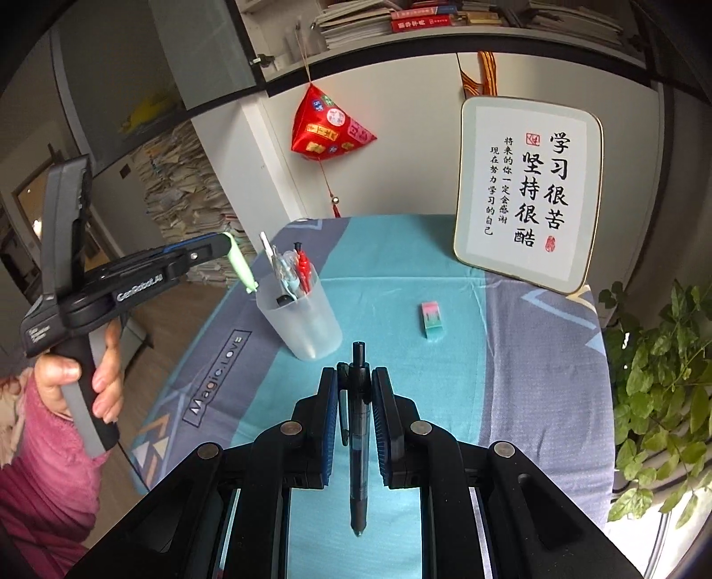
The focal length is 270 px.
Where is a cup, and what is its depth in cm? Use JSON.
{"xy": [305, 324], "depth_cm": 27.8}
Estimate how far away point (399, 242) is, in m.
0.439
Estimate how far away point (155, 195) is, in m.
1.111
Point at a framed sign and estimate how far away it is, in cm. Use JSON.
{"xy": [532, 159], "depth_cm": 24.7}
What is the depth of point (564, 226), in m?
0.249
